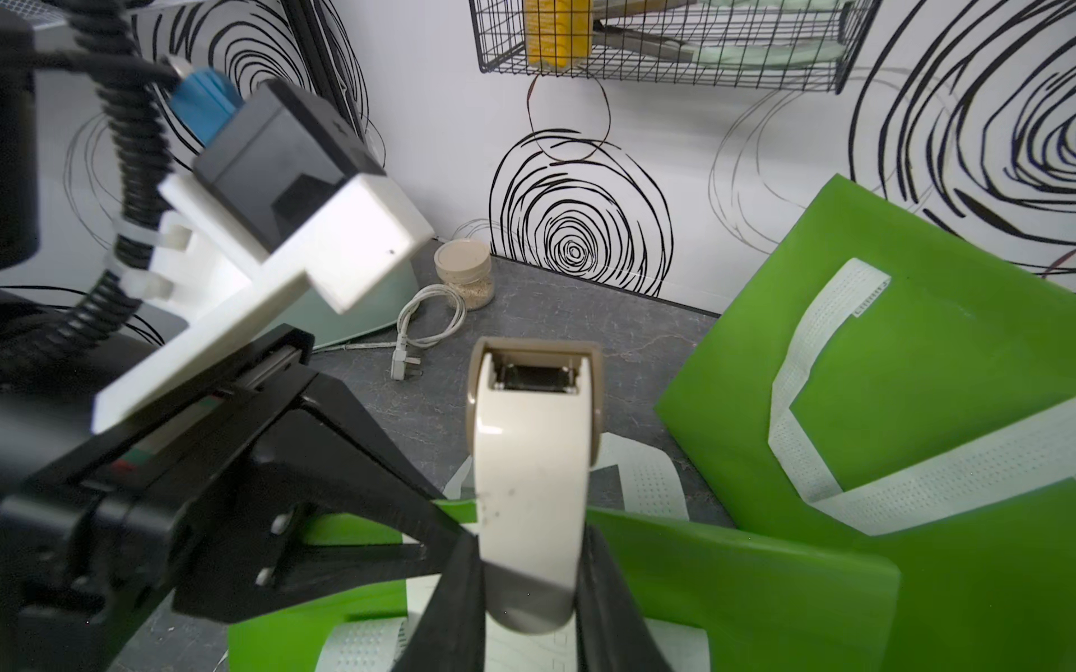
Does the width of the small jar at (461, 260) exceed 0.2 m?
(a) No
(b) Yes
a

